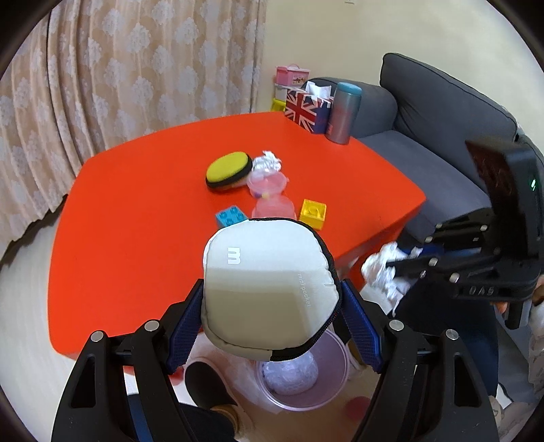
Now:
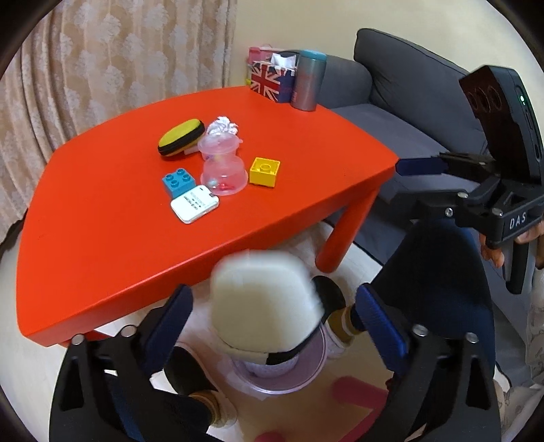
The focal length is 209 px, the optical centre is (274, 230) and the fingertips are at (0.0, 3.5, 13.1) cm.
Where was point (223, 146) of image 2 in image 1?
[272, 185]
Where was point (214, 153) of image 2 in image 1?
[264, 192]
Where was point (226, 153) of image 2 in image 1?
[276, 192]
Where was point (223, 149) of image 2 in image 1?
[272, 189]
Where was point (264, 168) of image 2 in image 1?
[312, 211]
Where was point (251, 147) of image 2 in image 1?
[292, 182]
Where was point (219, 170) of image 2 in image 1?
[271, 211]
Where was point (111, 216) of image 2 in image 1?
[163, 248]
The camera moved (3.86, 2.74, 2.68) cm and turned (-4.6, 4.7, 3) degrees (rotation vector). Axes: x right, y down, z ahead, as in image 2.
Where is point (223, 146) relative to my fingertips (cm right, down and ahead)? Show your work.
Match in image 1: (272, 185)
Lens distortion: too large to triangulate
Estimated depth ≈ 26.7 cm
Right of the camera ≈ -7.1 cm
Down from the camera ≈ -11.7 cm
From the fingertips = (right, down, depth) - fingertips = (-7.1, -11.7, 26.7) - (0.0, 3.5, 13.1) = (-7.1, -15.2, 13.6) cm
Between the fingers? no
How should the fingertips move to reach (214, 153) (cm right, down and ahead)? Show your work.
Match in image 1: (264, 192)
Lens distortion: too large to triangulate
Estimated depth ≈ 25.6 cm
Right of the camera ≈ -7.9 cm
Down from the camera ≈ -10.3 cm
From the fingertips = (right, down, depth) - fingertips = (-7.9, -10.3, 25.6) - (0.0, 3.5, 13.1) = (-7.9, -13.8, 12.5) cm
Between the fingers? no
